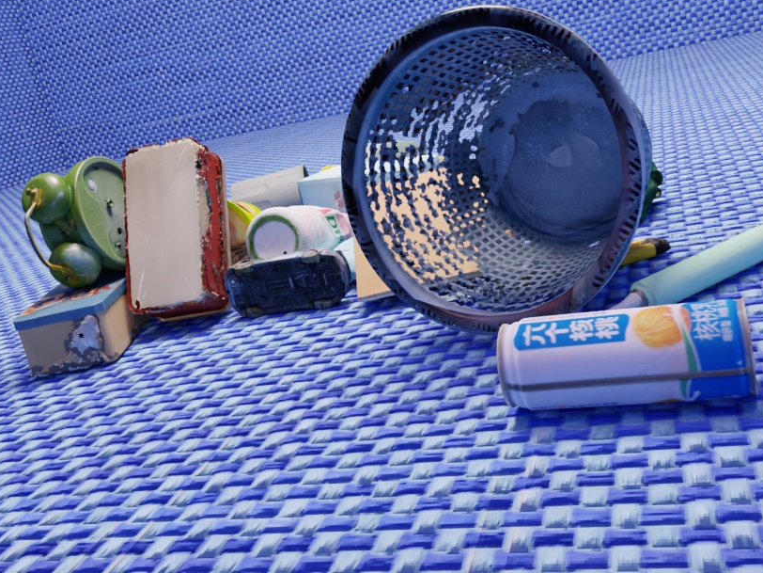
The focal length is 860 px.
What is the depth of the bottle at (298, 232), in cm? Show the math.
Edges: (245, 240), (350, 224)
True span across the view ≈ 11.4 cm
Span in the image = √((350 − 245)² + (240 − 224)²) = 106 px
Distance = focal length × true span ÷ span in the image = 860 × 11.4 ÷ 106 = 92.5 cm
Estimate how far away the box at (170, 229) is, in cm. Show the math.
Edges: (172, 140), (181, 319)
True span across the view ≈ 17.4 cm
Span in the image = √((181 − 172)² + (319 − 140)²) = 179 px
Distance = focal length × true span ÷ span in the image = 860 × 17.4 ÷ 179 = 83.6 cm
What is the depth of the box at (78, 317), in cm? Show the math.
Edges: (24, 350), (144, 319)
True span across the view ≈ 12.2 cm
Span in the image = √((144 − 24)² + (350 − 319)²) = 124 px
Distance = focal length × true span ÷ span in the image = 860 × 12.2 ÷ 124 = 84.6 cm
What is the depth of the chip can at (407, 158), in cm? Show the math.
Edges: (317, 170), (440, 158)
True span across the view ≈ 16.3 cm
Span in the image = √((440 − 317)² + (170 − 158)²) = 124 px
Distance = focal length × true span ÷ span in the image = 860 × 16.3 ÷ 124 = 113.0 cm
